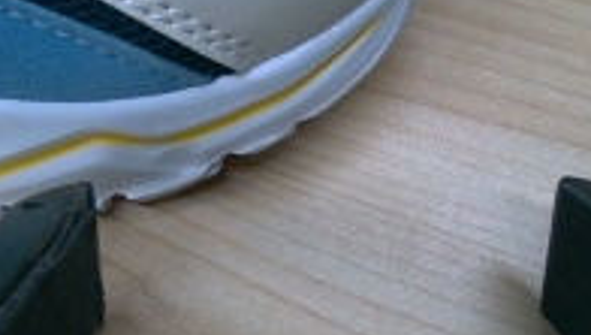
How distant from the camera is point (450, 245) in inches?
4.42

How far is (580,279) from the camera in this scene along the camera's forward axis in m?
0.083

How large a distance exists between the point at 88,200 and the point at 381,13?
55 millimetres

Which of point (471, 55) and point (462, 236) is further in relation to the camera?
point (471, 55)

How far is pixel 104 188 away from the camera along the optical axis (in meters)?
0.108

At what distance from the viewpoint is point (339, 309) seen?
0.348ft

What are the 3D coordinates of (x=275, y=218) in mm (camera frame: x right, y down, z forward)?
(-4, 9, 114)

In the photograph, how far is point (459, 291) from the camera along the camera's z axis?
108 mm

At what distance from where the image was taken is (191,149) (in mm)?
105

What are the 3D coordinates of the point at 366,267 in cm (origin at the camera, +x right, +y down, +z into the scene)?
(1.2, 1.7, 11.0)

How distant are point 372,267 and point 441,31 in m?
0.055

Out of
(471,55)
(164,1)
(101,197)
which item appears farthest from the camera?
(471,55)

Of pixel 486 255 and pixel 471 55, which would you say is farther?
pixel 471 55

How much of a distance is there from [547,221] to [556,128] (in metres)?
0.020

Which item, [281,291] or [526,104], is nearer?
[281,291]

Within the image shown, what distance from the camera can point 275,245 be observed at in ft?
0.365

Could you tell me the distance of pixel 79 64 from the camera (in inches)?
3.59

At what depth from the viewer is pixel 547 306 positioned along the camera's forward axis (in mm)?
102

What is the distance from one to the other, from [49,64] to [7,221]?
24 mm

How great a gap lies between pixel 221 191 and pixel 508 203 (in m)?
0.051

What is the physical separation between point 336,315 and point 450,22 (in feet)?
0.224

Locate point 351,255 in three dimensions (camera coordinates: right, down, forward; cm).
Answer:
(0.9, 1.5, 11.1)

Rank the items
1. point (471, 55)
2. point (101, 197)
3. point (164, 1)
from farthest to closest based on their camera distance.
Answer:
point (471, 55)
point (101, 197)
point (164, 1)
